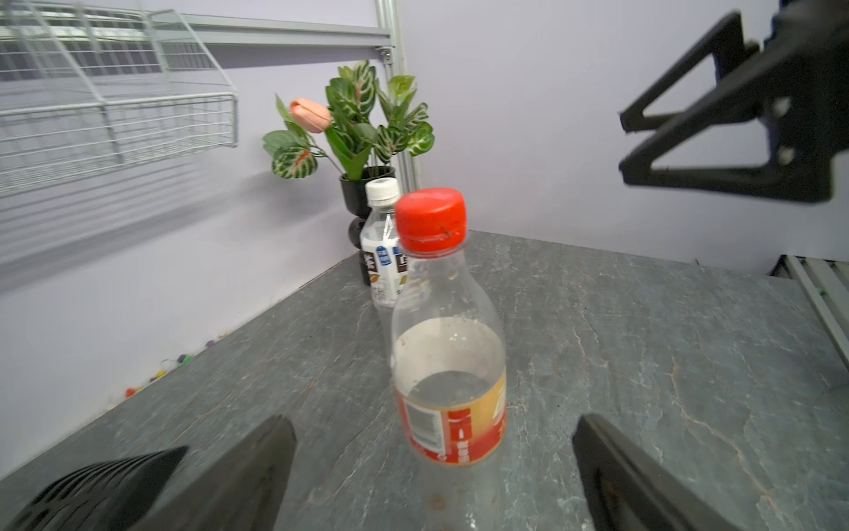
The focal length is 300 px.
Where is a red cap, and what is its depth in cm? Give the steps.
Pixel: (431, 219)
Edges: (396, 225), (466, 217)
Span in the image = √((466 − 396)² + (225 − 217)²) = 70 px
Real span ≈ 2.8 cm
Distance from the camera = focal length × real span / span in the image = 300 × 2.8 / 70 = 12.0 cm
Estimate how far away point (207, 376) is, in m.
0.40
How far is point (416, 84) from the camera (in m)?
0.69
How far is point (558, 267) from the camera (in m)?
0.52
